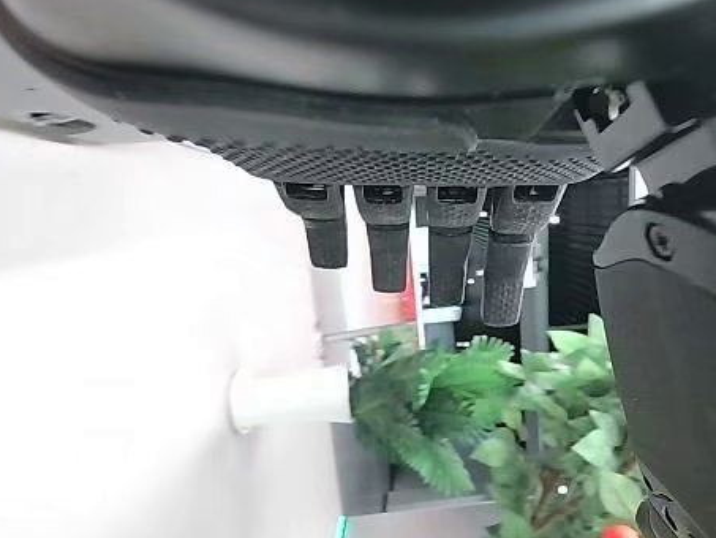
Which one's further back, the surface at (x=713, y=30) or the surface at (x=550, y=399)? surface at (x=550, y=399)
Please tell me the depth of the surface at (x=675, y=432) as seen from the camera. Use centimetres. 7.4
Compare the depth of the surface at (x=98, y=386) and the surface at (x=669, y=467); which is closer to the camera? surface at (x=669, y=467)
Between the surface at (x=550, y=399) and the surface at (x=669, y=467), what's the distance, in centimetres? 115.7
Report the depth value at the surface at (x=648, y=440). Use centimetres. 8.3
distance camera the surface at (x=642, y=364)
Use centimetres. 7.5
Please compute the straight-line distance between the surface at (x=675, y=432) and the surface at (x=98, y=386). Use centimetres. 117.5
